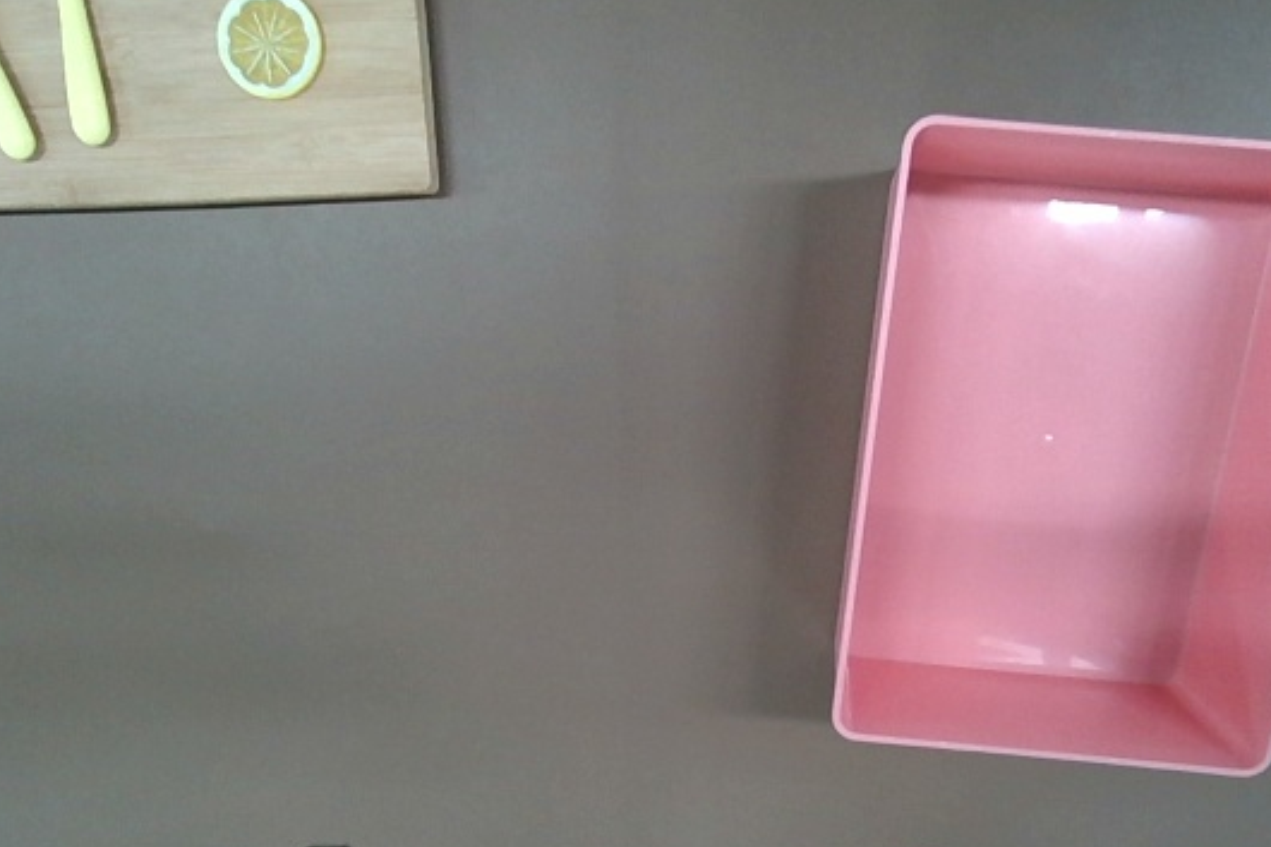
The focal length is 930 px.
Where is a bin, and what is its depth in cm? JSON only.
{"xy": [1116, 449], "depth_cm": 56.5}
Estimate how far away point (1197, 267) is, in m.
0.536
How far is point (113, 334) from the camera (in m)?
0.583
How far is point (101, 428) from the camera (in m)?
0.598
